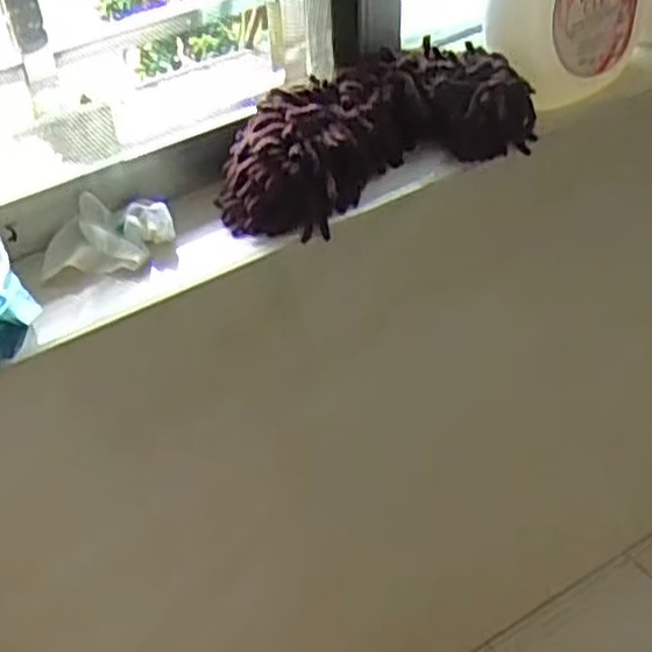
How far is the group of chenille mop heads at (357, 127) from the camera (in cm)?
64.8
